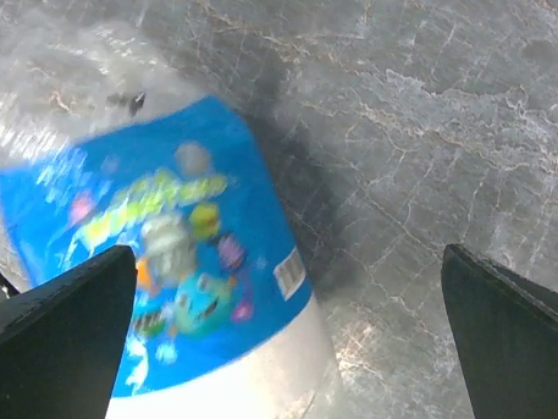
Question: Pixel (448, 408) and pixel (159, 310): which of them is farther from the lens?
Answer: It's pixel (448, 408).

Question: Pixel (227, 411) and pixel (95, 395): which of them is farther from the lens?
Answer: It's pixel (227, 411).

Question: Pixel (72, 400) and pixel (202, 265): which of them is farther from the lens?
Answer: It's pixel (202, 265).

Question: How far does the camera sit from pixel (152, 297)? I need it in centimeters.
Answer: Maybe 18.4 centimeters.

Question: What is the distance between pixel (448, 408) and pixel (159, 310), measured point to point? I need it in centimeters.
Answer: Approximately 17.6 centimeters.

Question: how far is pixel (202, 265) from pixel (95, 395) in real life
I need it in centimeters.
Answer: Around 7.2 centimeters, point to point.

